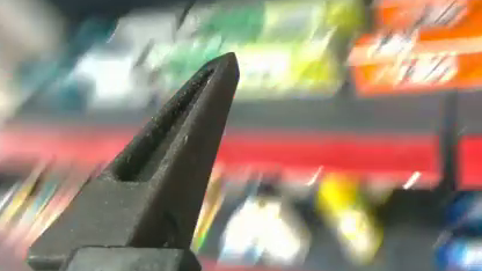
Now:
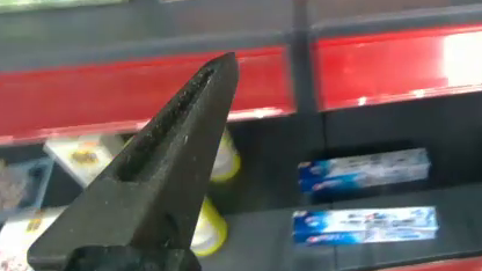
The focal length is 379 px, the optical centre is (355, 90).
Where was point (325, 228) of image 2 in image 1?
[463, 263]
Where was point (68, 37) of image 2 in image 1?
[305, 119]
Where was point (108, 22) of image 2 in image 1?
[326, 110]
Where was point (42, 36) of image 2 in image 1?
[290, 116]
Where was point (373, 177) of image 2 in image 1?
out of view
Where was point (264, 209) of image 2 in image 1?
[411, 233]
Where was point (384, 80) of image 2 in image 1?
out of view
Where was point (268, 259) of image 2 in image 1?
out of view
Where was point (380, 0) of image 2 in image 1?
out of view
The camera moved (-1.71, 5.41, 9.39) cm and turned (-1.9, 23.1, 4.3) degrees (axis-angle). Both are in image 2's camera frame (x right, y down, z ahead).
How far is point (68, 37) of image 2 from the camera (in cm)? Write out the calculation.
Same point in image 1: (305, 119)
Lens distortion: small
With the camera's turn undone = (305, 119) rotated by (1.9, -23.1, -4.3) degrees = (134, 120)
Disparity in y = 120 - 37 = 83 px
Pixels from centre = 120 - 90 = 30 px
Depth = (focal length · move down - pixels from centre · move ahead) / disparity = (379 · 5.41 - 30 · 9.39) / 83 = (2050.39 - 281.7) / 83 = 1768.69 / 83 = 21.3 cm
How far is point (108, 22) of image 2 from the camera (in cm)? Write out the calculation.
Same point in image 1: (326, 110)
Lens distortion: small
With the camera's turn undone = (326, 110) rotated by (1.9, -23.1, -4.3) degrees = (160, 108)
Disparity in y = 108 - 22 = 86 px
Pixels from centre = 108 - 90 = 18 px
Depth = (focal length · move down - pixels from centre · move ahead) / disparity = (379 · 5.41 - 18 · 9.39) / 86 = (2050.39 - 169.02) / 86 = 1881.37 / 86 = 21.9 cm
